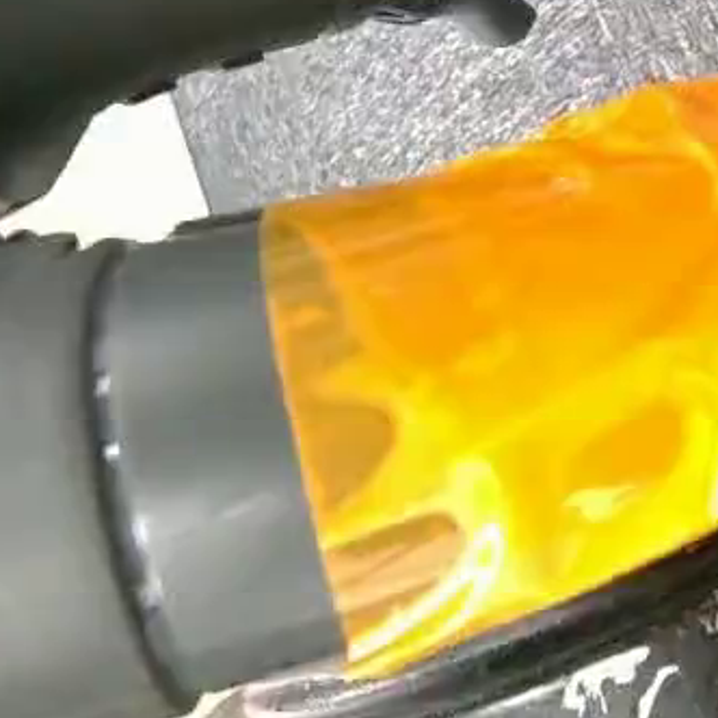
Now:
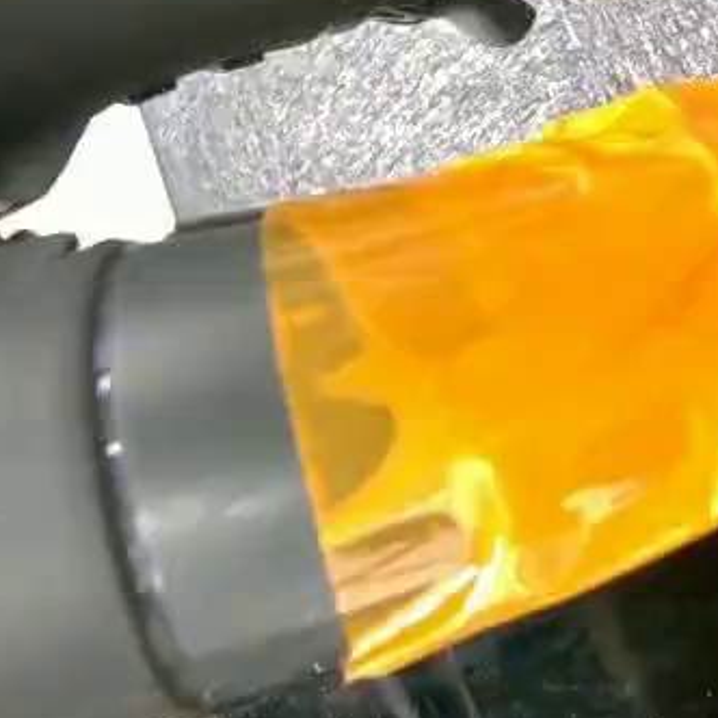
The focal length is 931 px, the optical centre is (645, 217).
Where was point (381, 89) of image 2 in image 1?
[411, 81]
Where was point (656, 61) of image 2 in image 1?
[691, 59]
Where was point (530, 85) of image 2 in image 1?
[562, 80]
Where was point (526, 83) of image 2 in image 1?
[558, 78]
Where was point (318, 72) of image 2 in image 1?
[349, 63]
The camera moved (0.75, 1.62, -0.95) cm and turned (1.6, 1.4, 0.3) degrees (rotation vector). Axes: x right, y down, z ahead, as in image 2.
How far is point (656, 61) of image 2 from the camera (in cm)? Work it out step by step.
Match in image 1: (691, 59)
Lens distortion: small
With the camera's turn undone = (691, 59) rotated by (-1.6, -1.4, -0.3) degrees = (667, 86)
Parallax in y = 86 - 61 = 25 px
Pixels from centre = 86 - 217 = -131 px
Depth = (focal length * move down - pixels from centre * move ahead) / parallax = (931 * 1.62 - (-131) * (-0.95)) / 25 = (1508.22 - 124.45) / 25 = 1383.77 / 25 = 55.4 cm
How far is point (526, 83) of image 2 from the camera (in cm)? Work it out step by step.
Match in image 1: (558, 78)
Lens distortion: small
With the camera's turn undone = (558, 78) rotated by (-1.6, -1.4, -0.3) degrees = (535, 105)
Parallax in y = 105 - 83 = 22 px
Pixels from centre = 105 - 217 = -112 px
Depth = (focal length * move down - pixels from centre * move ahead) / parallax = (931 * 1.62 - (-112) * (-0.95)) / 22 = (1508.22 - 106.4) / 22 = 1401.82 / 22 = 63.7 cm
